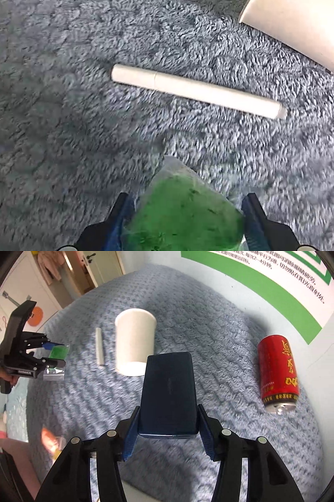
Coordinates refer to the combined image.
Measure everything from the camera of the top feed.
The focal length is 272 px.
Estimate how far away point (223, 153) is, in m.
0.163
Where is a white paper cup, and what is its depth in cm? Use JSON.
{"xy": [306, 10], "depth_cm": 15.3}
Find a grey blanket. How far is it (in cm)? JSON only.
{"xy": [11, 83], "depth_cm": 16.5}
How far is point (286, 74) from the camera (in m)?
0.187
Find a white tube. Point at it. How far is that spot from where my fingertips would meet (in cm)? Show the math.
Where the fingertips would meet: at (188, 209), depth ≈ 13.1 cm
White tube: at (197, 92), depth ≈ 17.0 cm
Ahead = object depth − fingertip depth = 17.0 − 13.1 = 3.9 cm
Right of the fingertips ≈ 0.6 cm
Down from the fingertips ≈ -6.4 cm
Distance = √(ahead² + right² + down²) = √(3.9² + 0.6² + (-6.4)²) = 7.5 cm
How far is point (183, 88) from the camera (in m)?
0.170
